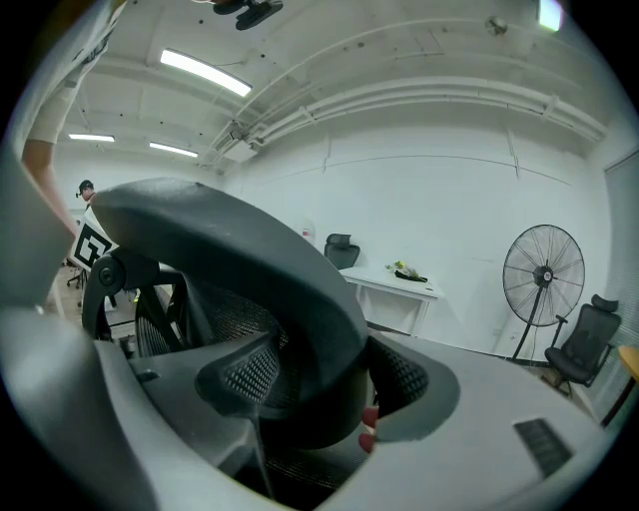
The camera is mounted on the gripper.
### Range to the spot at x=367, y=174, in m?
1.926

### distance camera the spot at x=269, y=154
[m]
3.257

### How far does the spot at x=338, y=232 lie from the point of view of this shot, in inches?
85.1

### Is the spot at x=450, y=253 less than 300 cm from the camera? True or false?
True

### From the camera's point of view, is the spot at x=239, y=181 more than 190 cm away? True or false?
True

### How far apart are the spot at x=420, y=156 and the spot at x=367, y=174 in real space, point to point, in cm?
75.1

